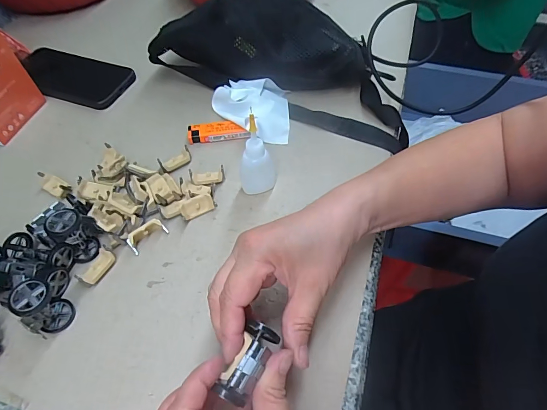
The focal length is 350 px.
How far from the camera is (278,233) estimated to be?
0.23 metres

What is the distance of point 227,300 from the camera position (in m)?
0.22

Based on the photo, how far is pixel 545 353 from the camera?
17.9 cm

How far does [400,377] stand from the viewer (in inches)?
14.37

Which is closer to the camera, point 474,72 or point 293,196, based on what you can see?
point 293,196

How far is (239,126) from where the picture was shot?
0.40 m

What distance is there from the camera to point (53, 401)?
0.26 m

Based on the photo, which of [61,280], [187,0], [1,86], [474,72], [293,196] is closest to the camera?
[61,280]

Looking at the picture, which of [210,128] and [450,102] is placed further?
[450,102]

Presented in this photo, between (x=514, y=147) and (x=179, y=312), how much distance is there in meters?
0.30

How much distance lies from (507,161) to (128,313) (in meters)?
0.34

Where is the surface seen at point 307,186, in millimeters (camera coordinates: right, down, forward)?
(35, -19, 371)

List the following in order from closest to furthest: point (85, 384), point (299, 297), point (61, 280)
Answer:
1. point (299, 297)
2. point (85, 384)
3. point (61, 280)

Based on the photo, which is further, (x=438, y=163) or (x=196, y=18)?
(x=196, y=18)

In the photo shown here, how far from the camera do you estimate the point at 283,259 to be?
22.4 cm

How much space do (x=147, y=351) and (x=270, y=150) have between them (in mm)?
236

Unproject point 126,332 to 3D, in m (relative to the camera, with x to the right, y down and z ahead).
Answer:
(-0.118, 0.103, 0.282)

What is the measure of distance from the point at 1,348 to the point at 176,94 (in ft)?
1.08

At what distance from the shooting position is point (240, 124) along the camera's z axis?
0.41 m

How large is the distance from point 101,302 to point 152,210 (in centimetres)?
9.5

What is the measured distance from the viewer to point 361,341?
277 mm

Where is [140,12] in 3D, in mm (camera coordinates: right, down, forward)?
(-238, -345, 629)

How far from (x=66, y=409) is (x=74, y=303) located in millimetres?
80
